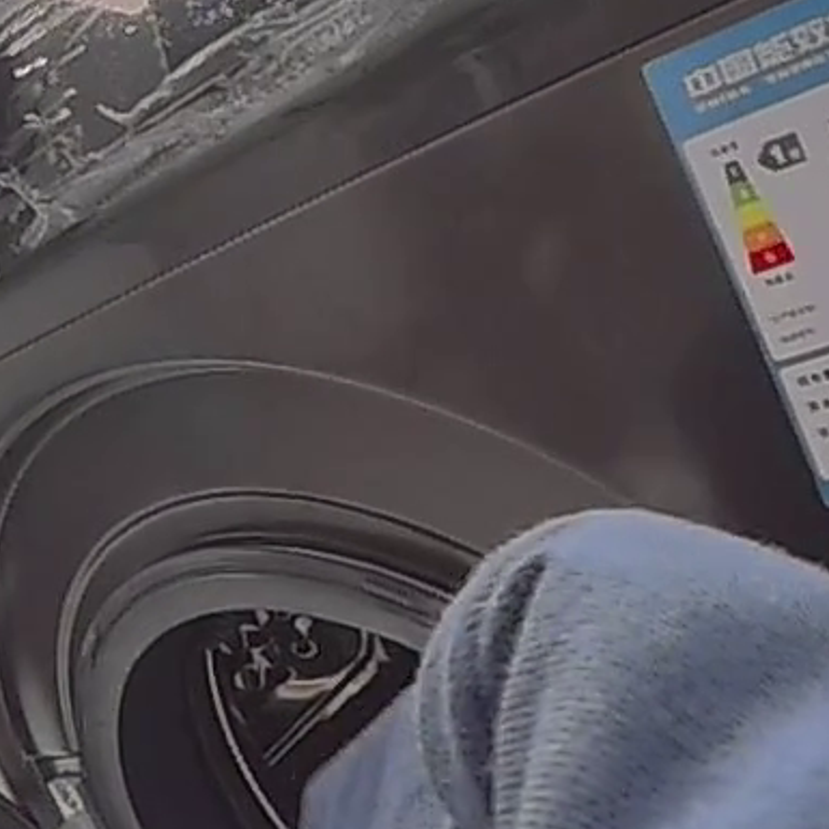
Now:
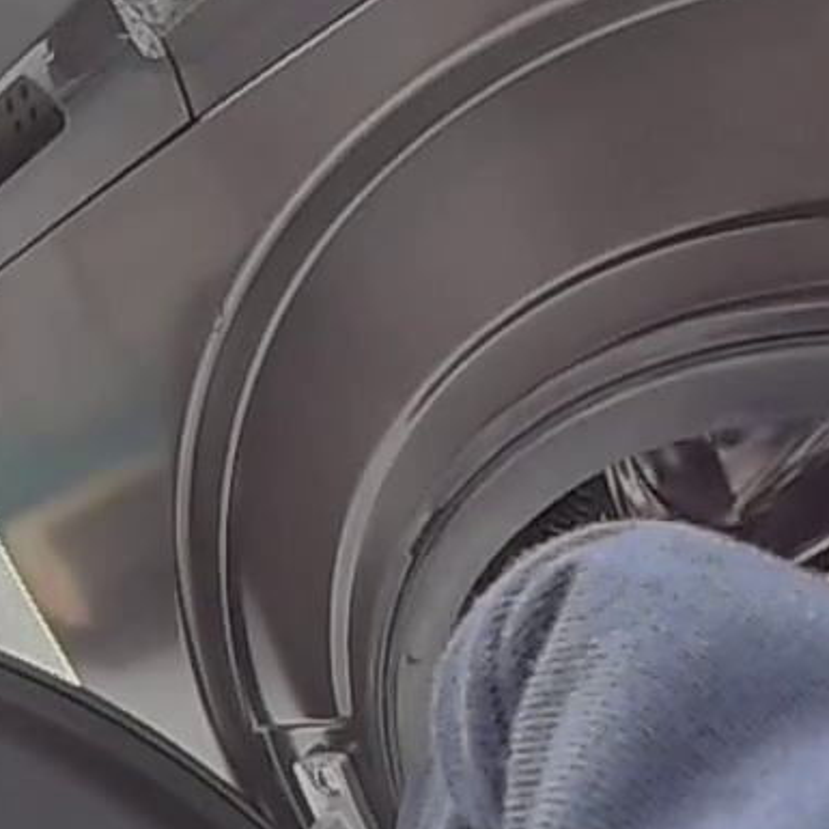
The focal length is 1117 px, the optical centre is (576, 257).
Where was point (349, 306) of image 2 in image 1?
[43, 506]
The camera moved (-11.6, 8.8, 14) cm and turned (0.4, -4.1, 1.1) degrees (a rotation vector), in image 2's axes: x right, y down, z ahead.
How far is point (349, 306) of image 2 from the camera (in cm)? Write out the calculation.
Match in image 1: (43, 506)
Lens distortion: too large to triangulate
Depth by eye ≈ 26.3 cm
